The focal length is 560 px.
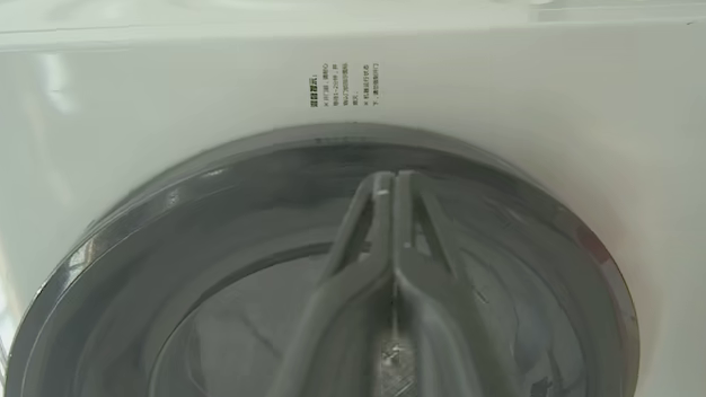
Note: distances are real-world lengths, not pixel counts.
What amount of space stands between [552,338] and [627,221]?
11.3cm

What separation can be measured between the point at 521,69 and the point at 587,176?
0.10 m

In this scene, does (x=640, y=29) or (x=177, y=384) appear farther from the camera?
(x=177, y=384)

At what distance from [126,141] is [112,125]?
1.3 centimetres

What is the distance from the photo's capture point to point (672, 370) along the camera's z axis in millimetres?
488

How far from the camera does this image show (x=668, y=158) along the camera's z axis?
0.41 metres

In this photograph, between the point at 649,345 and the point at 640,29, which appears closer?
the point at 640,29

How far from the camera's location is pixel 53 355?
1.356ft

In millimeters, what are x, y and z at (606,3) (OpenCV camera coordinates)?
(202, -156, 420)

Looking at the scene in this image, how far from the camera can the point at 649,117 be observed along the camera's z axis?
0.39 m

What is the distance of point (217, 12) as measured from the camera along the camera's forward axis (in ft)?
1.37

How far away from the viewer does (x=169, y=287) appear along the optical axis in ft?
1.37

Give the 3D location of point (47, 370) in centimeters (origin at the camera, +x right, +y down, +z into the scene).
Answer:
(-21.2, 12.0, 41.6)

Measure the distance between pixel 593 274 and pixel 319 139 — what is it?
23.2 centimetres

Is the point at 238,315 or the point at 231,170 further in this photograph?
the point at 238,315

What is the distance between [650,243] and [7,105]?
0.47 meters

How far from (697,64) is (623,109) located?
6.4 cm

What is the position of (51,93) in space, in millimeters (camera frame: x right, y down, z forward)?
(-190, -67, 371)

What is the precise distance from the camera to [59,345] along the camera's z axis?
1.349 ft

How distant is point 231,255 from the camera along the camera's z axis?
410 millimetres

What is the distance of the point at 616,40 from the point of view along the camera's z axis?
0.37 meters
